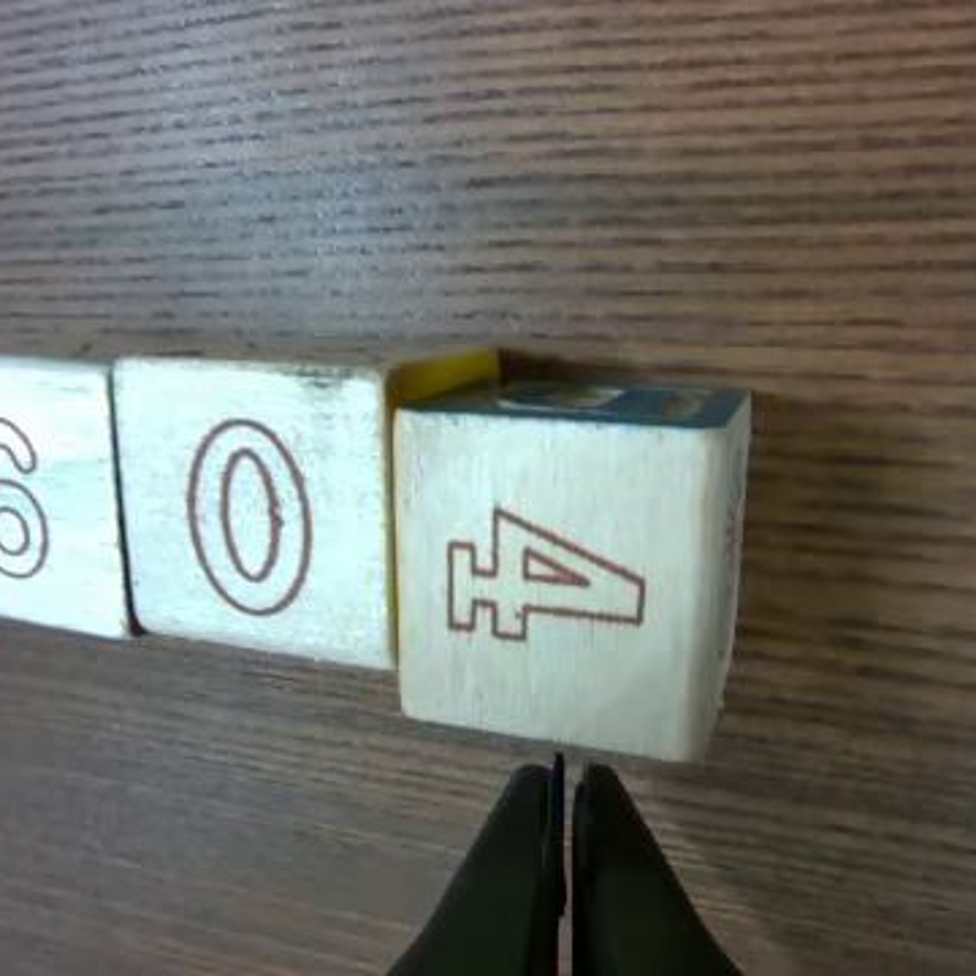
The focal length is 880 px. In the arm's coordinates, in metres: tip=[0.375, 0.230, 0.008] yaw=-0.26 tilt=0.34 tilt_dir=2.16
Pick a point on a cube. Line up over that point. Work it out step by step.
Cube: at (6, 448)
Spot straight below the gripper: (605, 726)
Error right in the picture ≈ -0.059 m
Error up in the picture ≈ 0.038 m
Picture right, in the arm's axes = (cos(yaw), sin(yaw)) = (cos(-0.26), sin(-0.26)) = (0.966, -0.257)
Picture up, in the arm's axes = (-sin(yaw), cos(yaw)) = (0.257, 0.966)
Move = error right · picture right + error up · picture up = -0.059 · (0.966, -0.257) + 0.038 · (0.257, 0.966) = (-0.047, 0.052) m
New position = tip + move = (0.375, 0.230) + (-0.047, 0.052) = (0.328, 0.282) m
Distance to move = √((-0.047)² + 0.052²) = 0.070 m
Lined up already (within 0.02 m)? 0.070 ≥ 0.02, so no
